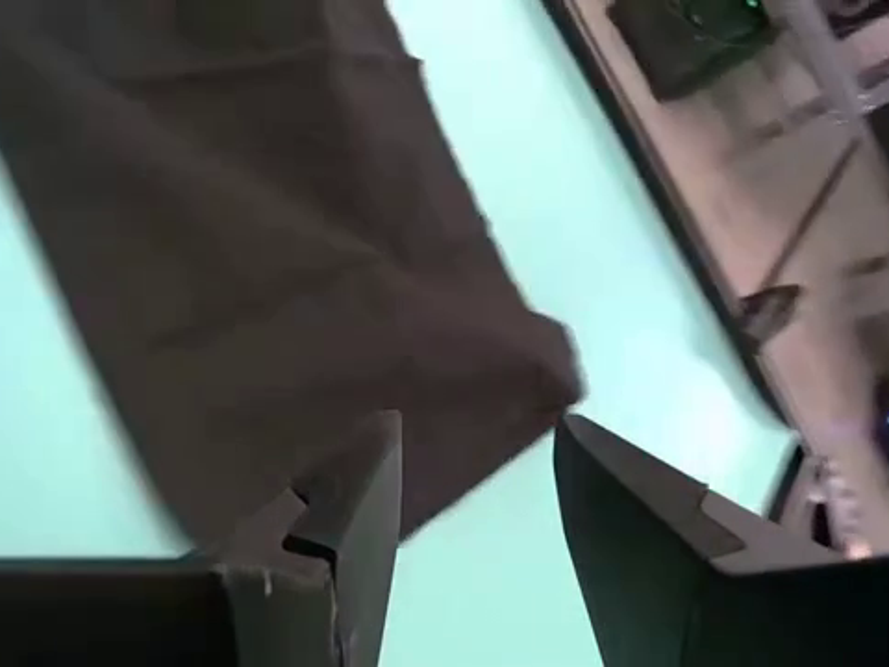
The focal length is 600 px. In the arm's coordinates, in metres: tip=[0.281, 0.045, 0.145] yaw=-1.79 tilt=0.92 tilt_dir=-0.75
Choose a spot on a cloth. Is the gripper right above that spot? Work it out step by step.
Cloth: pixel (291, 295)
Where the gripper would land: (223, 513)
Gap right in the image ≈ 0.017 m
Gap up in the image ≈ 0.095 m
Image right, in the arm's axes = (cos(yaw), sin(yaw)) = (cos(-1.79), sin(-1.79)) = (-0.217, -0.976)
Image up, in the arm's axes = (-sin(yaw), cos(yaw)) = (0.976, -0.217)
Move = gap right · image right + gap up · image up = 0.017 · (-0.217, -0.976) + 0.095 · (0.976, -0.217) = (0.089, -0.037) m
New position = tip + move = (0.281, 0.045) + (0.089, -0.037) = (0.370, 0.008) m
Distance to move = √(0.089² + (-0.037)²) = 0.096 m
Lined up (within 0.02 m)? 0.096 ≥ 0.02, so no
